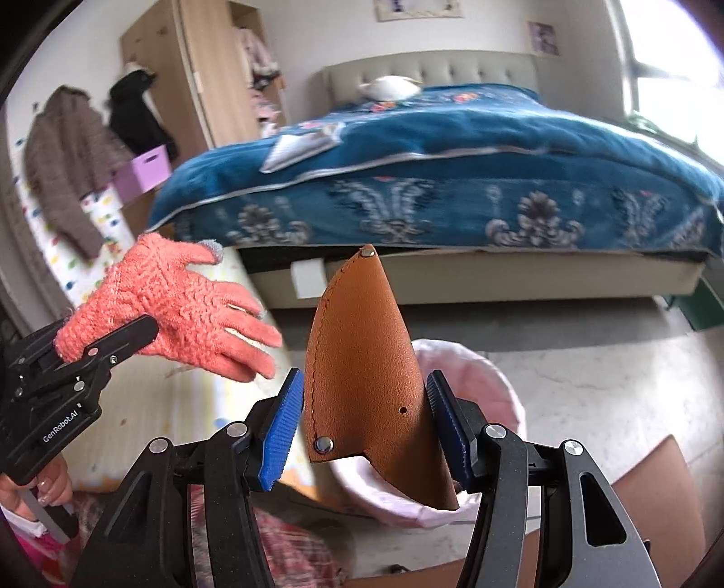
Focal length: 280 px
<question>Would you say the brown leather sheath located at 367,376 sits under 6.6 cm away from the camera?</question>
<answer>no</answer>
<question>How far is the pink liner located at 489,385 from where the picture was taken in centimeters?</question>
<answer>37.4 cm</answer>
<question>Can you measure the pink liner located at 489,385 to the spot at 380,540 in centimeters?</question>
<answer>38.2 cm</answer>
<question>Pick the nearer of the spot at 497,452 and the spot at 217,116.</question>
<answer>the spot at 497,452</answer>
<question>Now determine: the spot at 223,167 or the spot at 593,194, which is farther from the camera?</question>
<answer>the spot at 223,167</answer>
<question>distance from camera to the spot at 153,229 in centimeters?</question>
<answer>55.7 cm</answer>
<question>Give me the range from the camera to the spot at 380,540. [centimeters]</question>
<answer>41.1 cm</answer>
